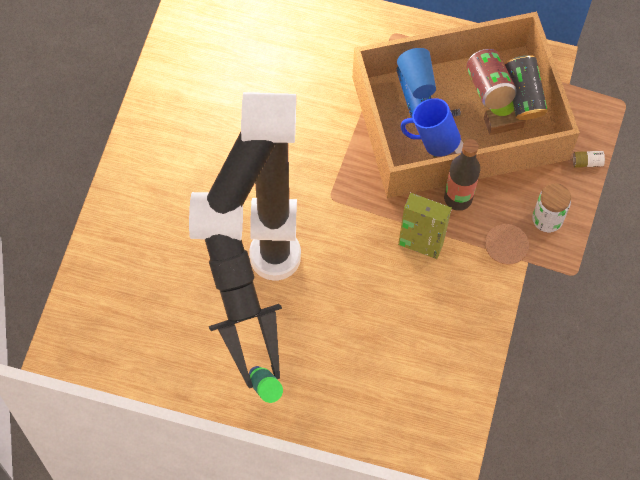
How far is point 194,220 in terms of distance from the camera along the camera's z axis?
93.34 inches

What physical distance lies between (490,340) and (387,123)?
52.8 centimetres

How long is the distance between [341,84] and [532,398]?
106.6 centimetres

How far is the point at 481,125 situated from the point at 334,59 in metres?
0.354

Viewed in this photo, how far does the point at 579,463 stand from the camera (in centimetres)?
356.1

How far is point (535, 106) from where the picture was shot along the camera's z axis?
2885mm

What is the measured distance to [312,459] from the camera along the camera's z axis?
2.531 m

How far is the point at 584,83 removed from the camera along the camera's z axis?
401.3 cm

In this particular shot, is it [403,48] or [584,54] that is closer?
[403,48]

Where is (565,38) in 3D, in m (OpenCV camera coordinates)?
(0.589, -0.483, 3.379)

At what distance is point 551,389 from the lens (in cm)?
364.0

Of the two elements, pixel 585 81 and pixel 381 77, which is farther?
pixel 585 81

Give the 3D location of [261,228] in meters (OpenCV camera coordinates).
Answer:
(-0.111, -0.022, 2.682)

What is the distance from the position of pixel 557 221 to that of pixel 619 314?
3.104ft

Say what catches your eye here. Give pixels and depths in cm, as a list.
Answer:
- can [527, 87]: 289.1 cm
- jar [551, 207]: 281.7 cm

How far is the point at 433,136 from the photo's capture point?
2874mm

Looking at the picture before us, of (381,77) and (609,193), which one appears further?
(609,193)

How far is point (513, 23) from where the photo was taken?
2995mm
